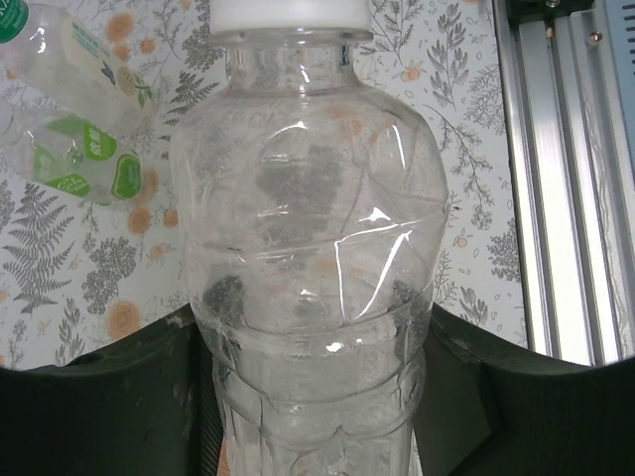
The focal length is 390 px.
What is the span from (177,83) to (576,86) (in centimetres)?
40.3

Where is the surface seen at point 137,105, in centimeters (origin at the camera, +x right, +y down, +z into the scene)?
(-18.7, -14.1, 40.8)

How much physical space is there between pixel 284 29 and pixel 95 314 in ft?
1.37

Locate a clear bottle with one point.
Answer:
[308,247]

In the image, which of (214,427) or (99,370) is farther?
(214,427)

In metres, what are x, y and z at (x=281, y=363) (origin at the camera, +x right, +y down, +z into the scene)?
(-0.006, 0.025, 0.077)

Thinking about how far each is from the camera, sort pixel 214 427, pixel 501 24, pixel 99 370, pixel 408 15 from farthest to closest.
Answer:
pixel 408 15
pixel 501 24
pixel 214 427
pixel 99 370

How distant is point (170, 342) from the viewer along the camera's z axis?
0.09 metres

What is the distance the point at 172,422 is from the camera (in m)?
0.08

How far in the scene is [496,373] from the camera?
0.06 metres

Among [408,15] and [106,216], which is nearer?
[408,15]

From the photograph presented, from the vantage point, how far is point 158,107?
44.0 cm

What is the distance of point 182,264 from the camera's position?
395 millimetres

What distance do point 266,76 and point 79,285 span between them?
42.6 centimetres

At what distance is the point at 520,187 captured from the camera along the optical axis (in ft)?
1.10

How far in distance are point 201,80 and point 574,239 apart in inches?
15.80

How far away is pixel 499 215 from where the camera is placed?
33.4cm

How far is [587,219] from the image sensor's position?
31.8cm
